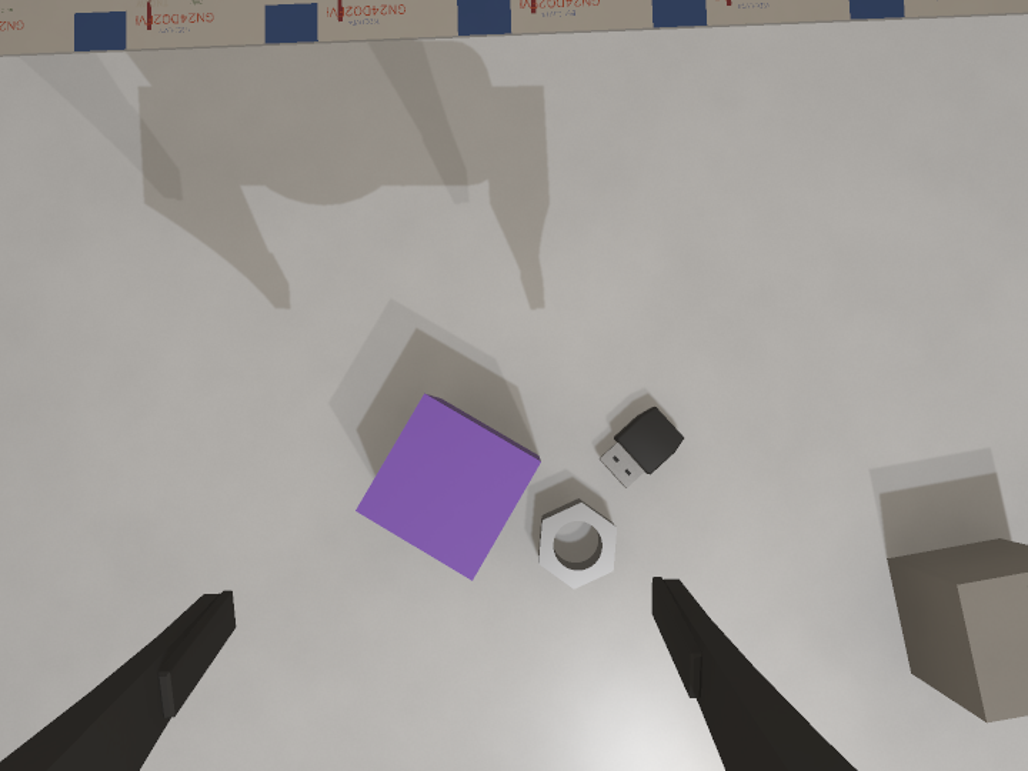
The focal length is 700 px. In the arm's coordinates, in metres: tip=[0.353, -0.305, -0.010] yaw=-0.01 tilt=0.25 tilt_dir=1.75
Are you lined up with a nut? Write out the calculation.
Nut: pixel (584, 567)
Going straight down, the gripper lands at: (477, 532)
Offset right in the picture ~ 0.034 m
Offset up in the picture ~ -0.018 m
Picture right, in the arm's axes = (cos(yaw), sin(yaw)) = (cos(-0.01), sin(-0.01)) = (1.000, -0.010)
Picture up, in the arm's axes = (-sin(yaw), cos(yaw)) = (0.010, 1.000)
Move = offset right * picture right + offset up * picture up = 0.034 * (1.000, -0.010) + (-0.018) * (0.010, 1.000) = (0.034, -0.018) m
Goal = tip + move = (0.353, -0.305) + (0.034, -0.018) = (0.387, -0.323) m
Length of the move = sqrt(0.034**2 + (-0.018)**2) = 0.038 m
Lined up (within 0.02 m)? 0.038 >= 0.02, so no
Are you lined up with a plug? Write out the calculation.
Plug: pixel (641, 446)
Going straight down, the gripper lands at: (477, 532)
Offset right in the picture ~ 0.056 m
Offset up in the picture ~ 0.024 m
Picture right, in the arm's axes = (cos(yaw), sin(yaw)) = (cos(-0.01), sin(-0.01)) = (1.000, -0.010)
Picture up, in the arm's axes = (-sin(yaw), cos(yaw)) = (0.010, 1.000)
Move = offset right * picture right + offset up * picture up = 0.056 * (1.000, -0.010) + 0.024 * (0.010, 1.000) = (0.056, 0.023) m
Goal = tip + move = (0.353, -0.305) + (0.056, 0.023) = (0.409, -0.282) m
Length of the move = sqrt(0.056**2 + 0.023**2) = 0.061 m
Lined up (within 0.02 m)? 0.061 >= 0.02, so no
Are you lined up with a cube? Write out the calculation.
Cube: pixel (449, 484)
Going straight down, the gripper lands at: (477, 532)
Offset right in the picture ~ -0.009 m
Offset up in the picture ~ 0.015 m
Picture right, in the arm's axes = (cos(yaw), sin(yaw)) = (cos(-0.01), sin(-0.01)) = (1.000, -0.010)
Picture up, in the arm's axes = (-sin(yaw), cos(yaw)) = (0.010, 1.000)
Move = offset right * picture right + offset up * picture up = -0.009 * (1.000, -0.010) + 0.015 * (0.010, 1.000) = (-0.009, 0.015) m
Goal = tip + move = (0.353, -0.305) + (-0.009, 0.015) = (0.344, -0.290) m
Length of the move = sqrt((-0.009)**2 + 0.015**2) = 0.017 m
Lined up (within 0.02 m)? 0.017 < 0.02, so yes
